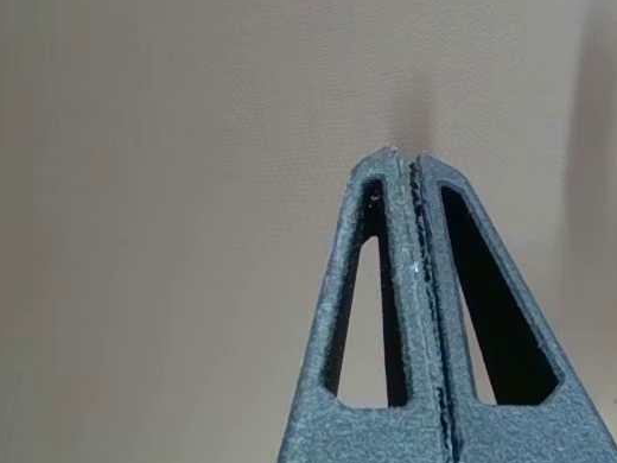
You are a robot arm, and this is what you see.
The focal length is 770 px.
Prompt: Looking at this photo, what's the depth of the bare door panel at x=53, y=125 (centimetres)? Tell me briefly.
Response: Estimated at 47.7 cm.

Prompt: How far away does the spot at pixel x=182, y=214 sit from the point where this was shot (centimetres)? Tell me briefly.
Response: Roughly 52.6 cm from the viewpoint.

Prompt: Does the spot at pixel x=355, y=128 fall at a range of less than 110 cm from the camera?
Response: Yes.

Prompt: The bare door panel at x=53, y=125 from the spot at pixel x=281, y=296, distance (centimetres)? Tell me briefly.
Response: Roughly 20.4 cm in a straight line.

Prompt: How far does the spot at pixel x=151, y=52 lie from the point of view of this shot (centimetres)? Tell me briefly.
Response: It's roughly 45.0 cm from the lens.

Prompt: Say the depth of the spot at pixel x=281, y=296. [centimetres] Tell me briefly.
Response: It's 58.1 cm away.

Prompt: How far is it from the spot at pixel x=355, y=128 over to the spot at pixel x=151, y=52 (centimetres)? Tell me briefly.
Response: They're about 13.3 cm apart.

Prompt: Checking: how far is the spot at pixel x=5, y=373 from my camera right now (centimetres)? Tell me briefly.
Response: About 61.9 cm from the camera.

